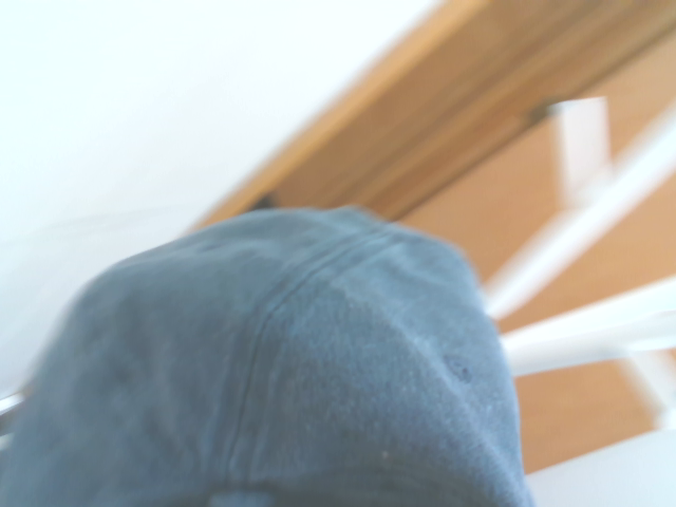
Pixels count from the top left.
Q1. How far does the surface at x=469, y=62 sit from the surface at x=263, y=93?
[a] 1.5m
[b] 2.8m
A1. [a]

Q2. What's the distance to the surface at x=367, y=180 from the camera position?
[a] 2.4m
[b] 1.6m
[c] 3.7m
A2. [a]

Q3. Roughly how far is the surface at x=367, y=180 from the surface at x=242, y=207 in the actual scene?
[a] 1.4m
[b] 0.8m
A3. [a]

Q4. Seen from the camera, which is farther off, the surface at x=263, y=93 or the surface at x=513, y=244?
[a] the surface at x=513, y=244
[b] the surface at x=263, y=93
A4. [a]

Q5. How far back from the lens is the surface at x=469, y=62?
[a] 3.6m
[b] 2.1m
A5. [b]

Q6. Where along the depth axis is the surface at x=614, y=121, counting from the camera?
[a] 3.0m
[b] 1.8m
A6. [b]

